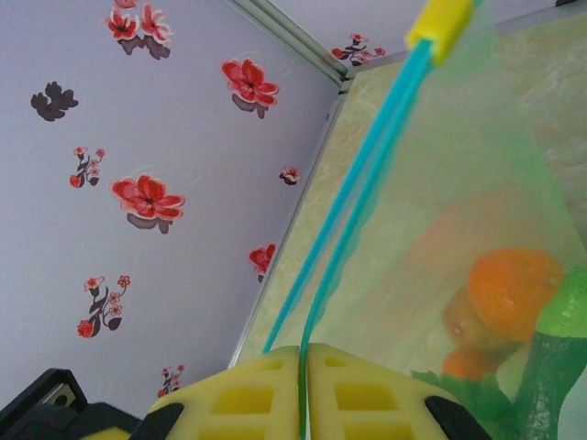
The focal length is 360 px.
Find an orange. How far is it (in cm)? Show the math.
Position in the image: (463, 364)
Opposite edges: (445, 360), (495, 370)
Size in the image = √((495 - 445)² + (370 - 360)²) = 51 px
Actual size ≈ 4.8 cm
Distance from the camera = focal length × actual size / size in the image = 360 × 4.8 / 51 = 33.9 cm
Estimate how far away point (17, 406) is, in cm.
14.2
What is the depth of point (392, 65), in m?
0.581
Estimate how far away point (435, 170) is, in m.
0.437
